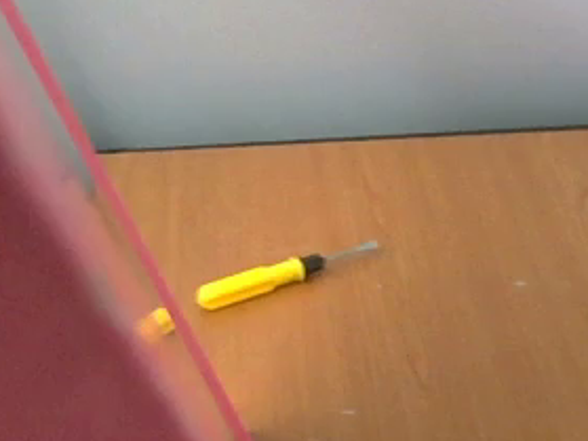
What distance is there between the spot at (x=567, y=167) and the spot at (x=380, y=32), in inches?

9 in.

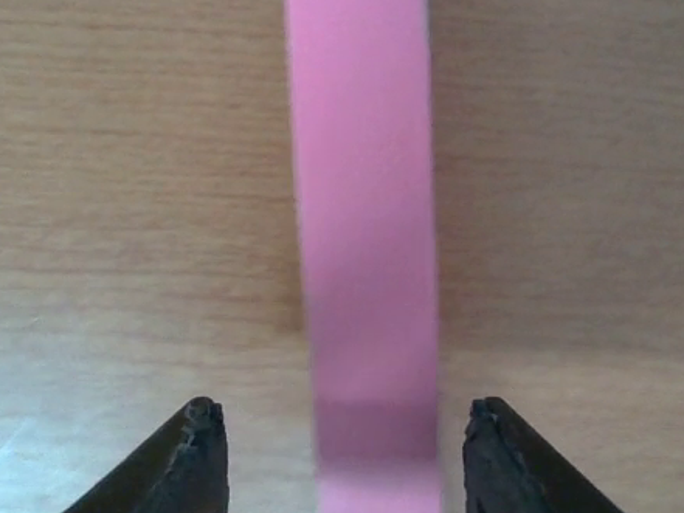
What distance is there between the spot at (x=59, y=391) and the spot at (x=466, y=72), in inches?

4 in.

